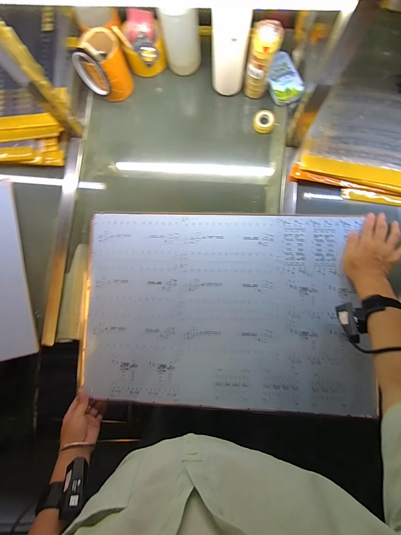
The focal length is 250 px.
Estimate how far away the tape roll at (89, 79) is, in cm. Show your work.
Opposite edges: (75, 50), (107, 95)
True size ≈ 12.2 cm
Apparent size = √((107 − 75)² + (95 − 50)²) = 55 px
Distance = focal length × true size / apparent size = 250 × 12.2 / 55 = 55.5 cm
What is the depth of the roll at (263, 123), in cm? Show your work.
Opposite edges: (264, 109), (264, 134)
True size ≈ 5.7 cm
Apparent size = 134 − 109 = 25 px
Distance = focal length × true size / apparent size = 250 × 5.7 / 25 = 57.0 cm
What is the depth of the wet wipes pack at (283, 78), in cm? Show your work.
Opposite edges: (282, 51), (282, 106)
True size ≈ 12.2 cm
Apparent size = 106 − 51 = 55 px
Distance = focal length × true size / apparent size = 250 × 12.2 / 55 = 55.5 cm
